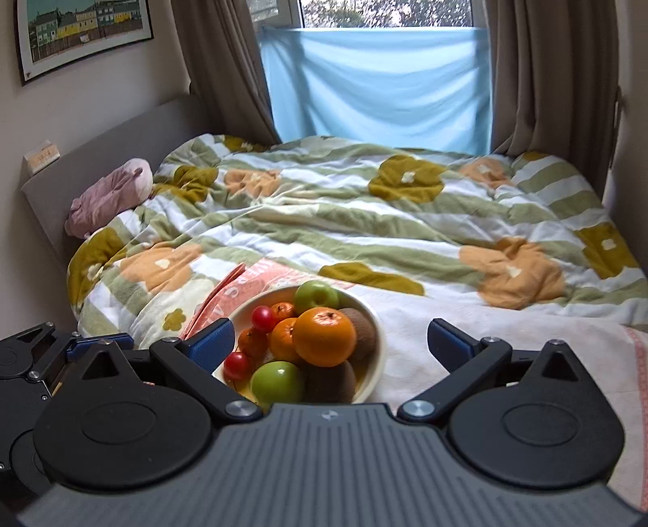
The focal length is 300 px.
Along the camera's viewing axis, the large orange at 324,343 is 0.266 metres out.
Of the grey headboard at 122,138 and the flowered quilt at 365,211, the lower depth value goes to the flowered quilt.
The large orange at 324,343 lies at a distance from the bowl at 378,354 of about 0.070 metres.
The pink plush at 109,195 sits 0.892 metres from the camera.
In the real scene, the grey headboard at 122,138 and the flowered quilt at 365,211 are separated by 1.094 metres, point to point.
Judging by eye, the surface at 283,61 is 1.377 metres from the camera.
In this image, the depth of the bowl at 378,354 is roughly 0.300 metres.
Seen from the camera, the surface at 162,70 lies at a depth of 1.238 metres.
